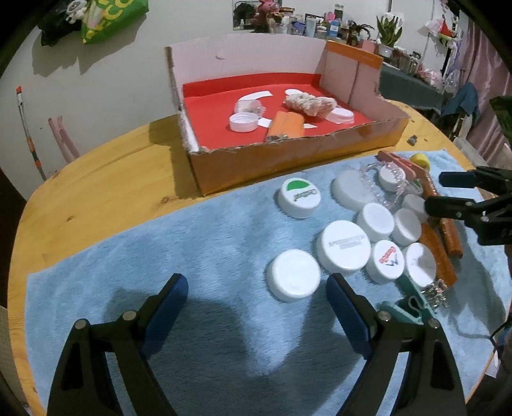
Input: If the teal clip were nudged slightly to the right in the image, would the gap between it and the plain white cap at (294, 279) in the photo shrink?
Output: No.
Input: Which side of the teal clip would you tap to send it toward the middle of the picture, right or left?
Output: Right.
